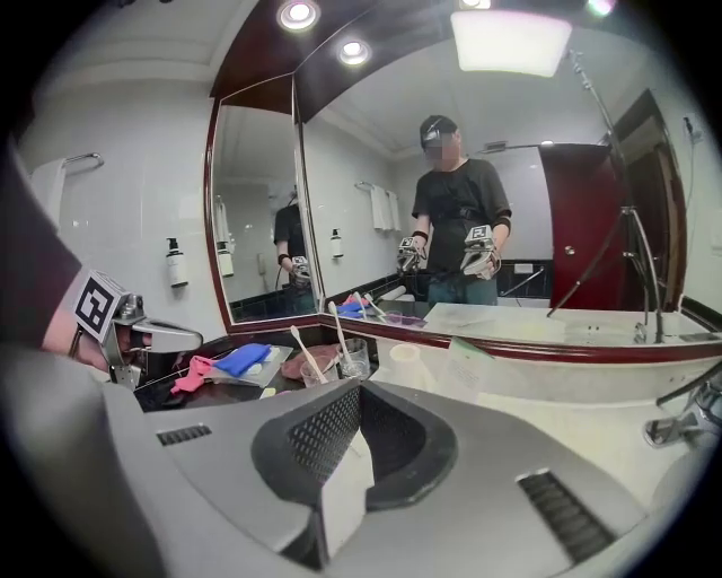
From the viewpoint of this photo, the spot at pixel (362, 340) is 44.0 centimeters away.
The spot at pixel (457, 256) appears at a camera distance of 81.3 centimeters.
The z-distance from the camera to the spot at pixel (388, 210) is 140.7 centimeters.
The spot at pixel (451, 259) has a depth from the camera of 83.3 centimeters.
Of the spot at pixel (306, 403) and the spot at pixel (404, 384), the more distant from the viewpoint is the spot at pixel (404, 384).
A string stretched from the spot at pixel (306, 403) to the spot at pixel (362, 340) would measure 37.8 centimeters.
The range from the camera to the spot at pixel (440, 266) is 88.4 centimeters.
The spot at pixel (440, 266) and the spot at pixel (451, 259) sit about 7.6 centimeters from each other.
